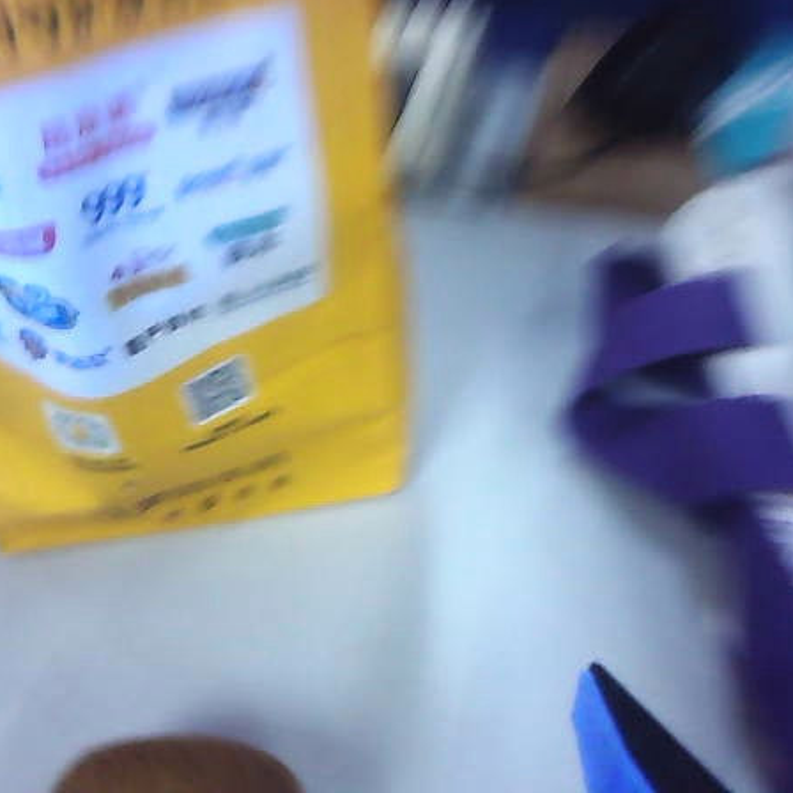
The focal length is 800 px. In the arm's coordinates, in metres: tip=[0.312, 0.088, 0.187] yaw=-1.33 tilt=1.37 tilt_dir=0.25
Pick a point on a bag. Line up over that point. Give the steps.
Bag: at (124, 245)
Going straight down, the gripper lands: below the picture
Offset right in the picture ≈ -0.042 m
Offset up in the picture ≈ 0.105 m
Picture right, in the arm's axes = (cos(yaw), sin(yaw)) = (cos(-1.33), sin(-1.33)) = (0.238, -0.971)
Picture up, in the arm's axes = (-sin(yaw), cos(yaw)) = (0.971, 0.238)
Move = offset right × picture right + offset up × picture up = -0.042 × (0.238, -0.971) + 0.105 × (0.971, 0.238) = (0.092, 0.066) m
Target = tip + move = (0.312, 0.088) + (0.092, 0.066) = (0.404, 0.154) m
Distance to move = √(0.092² + 0.066²) = 0.113 m
Lined up to begin with (within 0.02 m)? 0.113 ≥ 0.02, so no
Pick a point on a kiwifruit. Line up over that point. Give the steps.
Kiwifruit: at (179, 767)
Going straight down, the gripper lands: below the picture
Offset right in the picture ≈ -0.038 m
Offset up in the picture ≈ 0.035 m
Picture right, in the arm's axes = (cos(yaw), sin(yaw)) = (cos(-1.33), sin(-1.33)) = (0.238, -0.971)
Picture up, in the arm's axes = (-sin(yaw), cos(yaw)) = (0.971, 0.238)
Move = offset right × picture right + offset up × picture up = -0.038 × (0.238, -0.971) + 0.035 × (0.971, 0.238) = (0.025, 0.045) m
Target = tip + move = (0.312, 0.088) + (0.025, 0.045) = (0.337, 0.133) m
Distance to move = √(0.025² + 0.045²) = 0.051 m
Lined up to begin with (within 0.02 m)? 0.051 ≥ 0.02, so no
